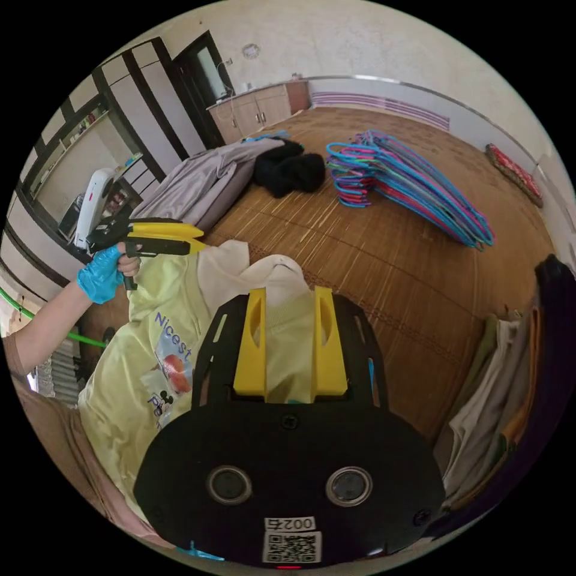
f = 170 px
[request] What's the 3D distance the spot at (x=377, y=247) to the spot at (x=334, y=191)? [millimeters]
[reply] ~222 millimeters
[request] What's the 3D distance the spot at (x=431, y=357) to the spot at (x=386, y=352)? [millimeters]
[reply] ~92 millimeters
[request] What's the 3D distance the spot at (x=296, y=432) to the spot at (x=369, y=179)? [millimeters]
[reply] ~495 millimeters
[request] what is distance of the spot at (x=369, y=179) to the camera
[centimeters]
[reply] Approximately 34.9 centimeters.
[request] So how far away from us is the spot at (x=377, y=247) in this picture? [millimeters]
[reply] It's 321 millimeters away.
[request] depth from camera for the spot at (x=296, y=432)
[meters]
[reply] It's 0.041 meters away.
